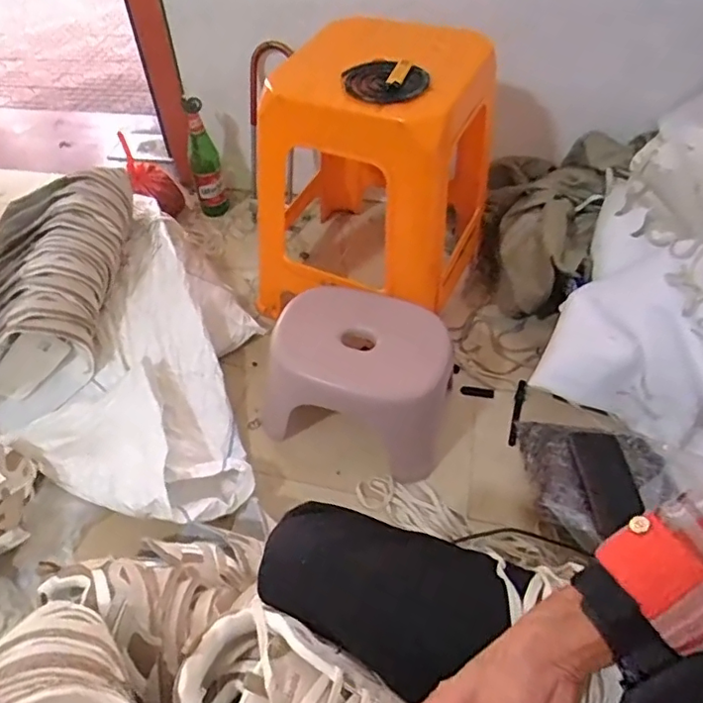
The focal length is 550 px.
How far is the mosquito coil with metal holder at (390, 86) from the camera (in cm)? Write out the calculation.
Edges: (342, 82), (430, 82)
Real size ≈ 12.6 cm
Apparent size = 430 - 342 = 88 px
Depth = focal length * real size / apparent size = 550 * 12.6 / 88 = 78.8 cm
